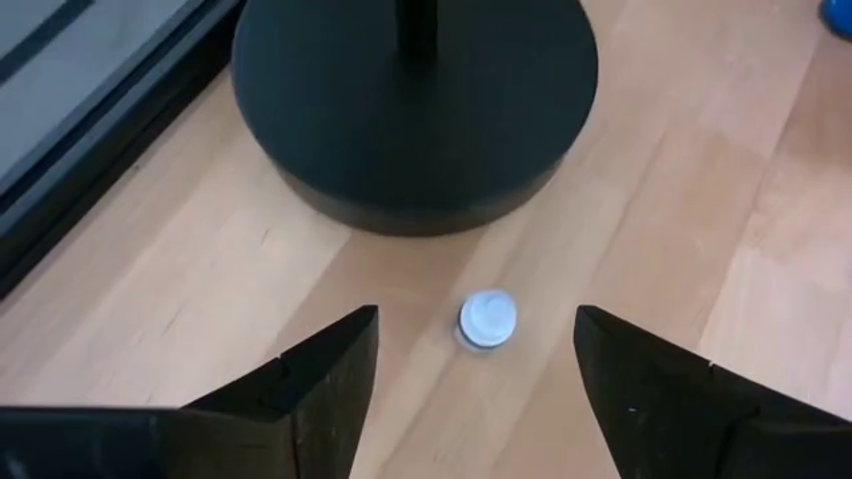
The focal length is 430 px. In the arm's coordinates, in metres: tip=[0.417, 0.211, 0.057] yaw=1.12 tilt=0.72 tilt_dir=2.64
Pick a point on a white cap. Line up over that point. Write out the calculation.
White cap: at (489, 312)
Spot straight below the gripper: (450, 350)
Gap right in the picture ≈ 0.010 m
Gap up in the picture ≈ 0.008 m
Picture right, in the arm's axes = (cos(yaw), sin(yaw)) = (cos(1.12), sin(1.12)) = (0.436, 0.900)
Picture up, in the arm's axes = (-sin(yaw), cos(yaw)) = (-0.900, 0.436)
Move = gap right × picture right + gap up × picture up = 0.010 × (0.436, 0.900) + 0.008 × (-0.900, 0.436) = (-0.003, 0.012) m
Target = tip + move = (0.417, 0.211) + (-0.003, 0.012) = (0.414, 0.223) m
Length of the move = √((-0.003)² + 0.012²) = 0.012 m
Lined up to begin with (within 0.02 m)? 0.012 < 0.02, so yes
